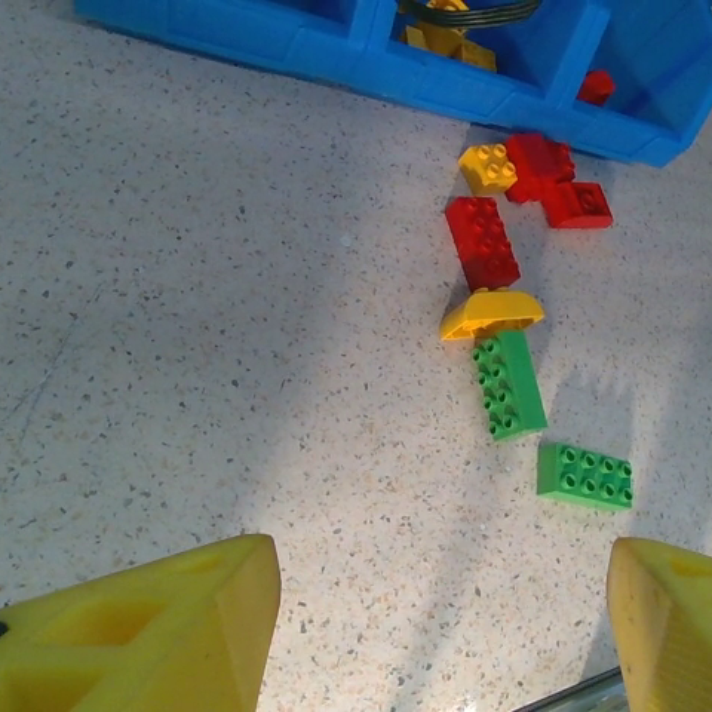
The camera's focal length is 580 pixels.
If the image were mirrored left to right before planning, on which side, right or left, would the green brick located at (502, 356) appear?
left
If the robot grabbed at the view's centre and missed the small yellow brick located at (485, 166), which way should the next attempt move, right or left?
right
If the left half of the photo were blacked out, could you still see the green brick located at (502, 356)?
yes
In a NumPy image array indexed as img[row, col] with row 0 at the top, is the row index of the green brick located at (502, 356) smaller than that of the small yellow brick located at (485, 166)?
no
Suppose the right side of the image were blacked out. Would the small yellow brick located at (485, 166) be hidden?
yes
